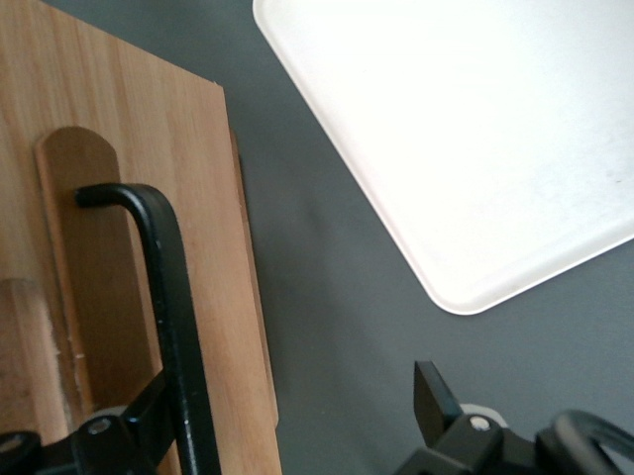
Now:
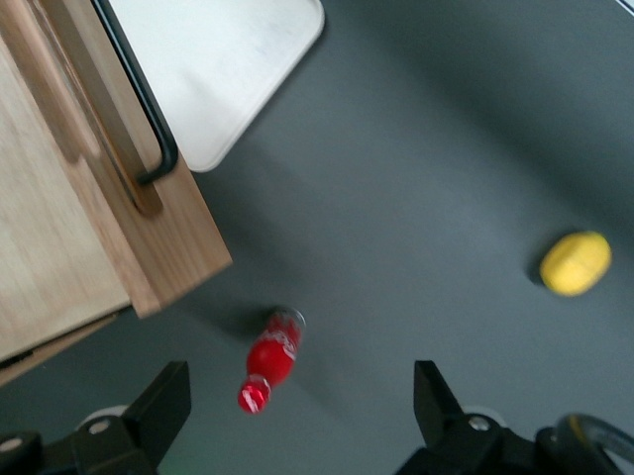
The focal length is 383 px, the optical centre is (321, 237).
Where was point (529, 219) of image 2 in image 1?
out of view
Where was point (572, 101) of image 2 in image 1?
out of view
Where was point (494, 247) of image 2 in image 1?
out of view
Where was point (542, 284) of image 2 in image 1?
out of view
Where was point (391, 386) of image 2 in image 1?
out of view
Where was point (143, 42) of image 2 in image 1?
[432, 117]
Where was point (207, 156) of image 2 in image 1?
[466, 293]
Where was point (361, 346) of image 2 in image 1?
out of view
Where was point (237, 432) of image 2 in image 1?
out of view
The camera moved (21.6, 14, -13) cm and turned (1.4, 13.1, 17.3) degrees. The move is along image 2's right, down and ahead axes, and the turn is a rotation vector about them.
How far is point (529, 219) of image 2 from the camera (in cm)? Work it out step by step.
Match in image 1: out of view, so can't triangulate
Depth ≈ 49.5 cm
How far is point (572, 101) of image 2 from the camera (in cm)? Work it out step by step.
Match in image 1: out of view, so can't triangulate
Depth ≈ 46.7 cm
